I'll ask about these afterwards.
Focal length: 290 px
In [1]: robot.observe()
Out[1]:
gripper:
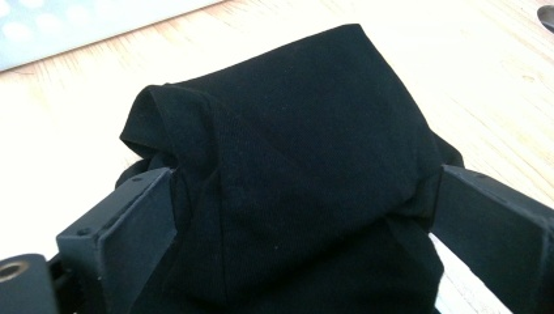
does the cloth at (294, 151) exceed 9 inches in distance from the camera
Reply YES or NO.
NO.
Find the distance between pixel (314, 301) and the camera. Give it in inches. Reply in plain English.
As far as I can tell, pixel (314, 301) is 3.7 inches from the camera.
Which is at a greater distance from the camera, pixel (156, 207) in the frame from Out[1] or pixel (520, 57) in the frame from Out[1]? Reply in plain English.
In terms of distance to the camera, between pixel (156, 207) in the frame from Out[1] and pixel (520, 57) in the frame from Out[1] the larger belongs to pixel (520, 57) in the frame from Out[1].
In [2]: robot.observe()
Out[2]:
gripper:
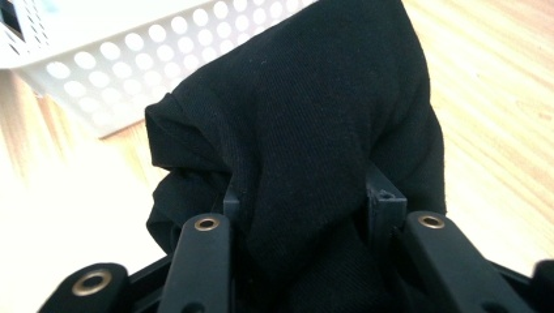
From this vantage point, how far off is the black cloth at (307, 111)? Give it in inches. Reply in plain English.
Measured from the camera, the black cloth at (307, 111) is 2.9 inches away.
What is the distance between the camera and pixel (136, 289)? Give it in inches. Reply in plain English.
The distance between the lens and pixel (136, 289) is 2.4 inches.
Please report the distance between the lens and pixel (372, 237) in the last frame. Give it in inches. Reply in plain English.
Seen from the camera, pixel (372, 237) in the last frame lies at a depth of 2.9 inches.
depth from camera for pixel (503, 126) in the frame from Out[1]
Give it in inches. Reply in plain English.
Along the camera's viewing axis, pixel (503, 126) in the frame from Out[1] is 7.6 inches out.
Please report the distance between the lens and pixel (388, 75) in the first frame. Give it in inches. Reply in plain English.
The distance from the camera to pixel (388, 75) in the first frame comes out to 5.7 inches.
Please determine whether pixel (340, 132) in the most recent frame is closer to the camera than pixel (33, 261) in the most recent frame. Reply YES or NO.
YES.
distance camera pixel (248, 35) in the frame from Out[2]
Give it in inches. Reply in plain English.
The depth of pixel (248, 35) in the frame from Out[2] is 8.7 inches.
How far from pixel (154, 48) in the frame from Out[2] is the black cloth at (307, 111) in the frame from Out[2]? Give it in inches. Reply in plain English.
Measured point to point, the black cloth at (307, 111) in the frame from Out[2] and pixel (154, 48) in the frame from Out[2] are 6.0 inches apart.
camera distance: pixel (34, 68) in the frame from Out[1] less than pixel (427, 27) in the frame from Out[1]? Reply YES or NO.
YES.
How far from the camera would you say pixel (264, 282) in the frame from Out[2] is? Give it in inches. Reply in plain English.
From the lens, pixel (264, 282) in the frame from Out[2] is about 2.7 inches away.
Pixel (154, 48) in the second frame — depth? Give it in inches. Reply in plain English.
The camera is separated from pixel (154, 48) in the second frame by 7.3 inches.
